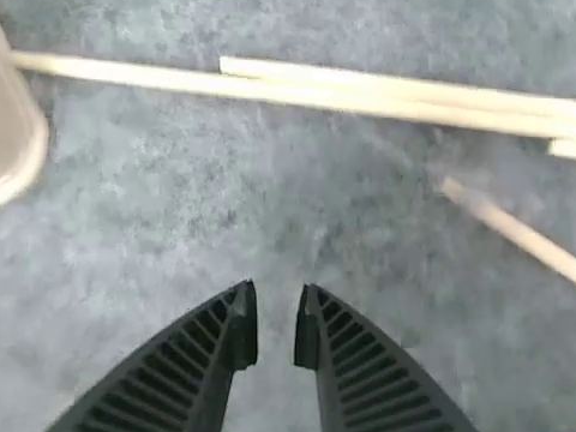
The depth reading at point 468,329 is 0.149 m.
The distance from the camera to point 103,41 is 0.165 m.
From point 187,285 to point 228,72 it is 0.064 m.
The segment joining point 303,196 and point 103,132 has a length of 0.063 m.
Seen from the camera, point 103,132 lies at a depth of 0.165 m.
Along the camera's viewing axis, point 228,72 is 0.159 m out.
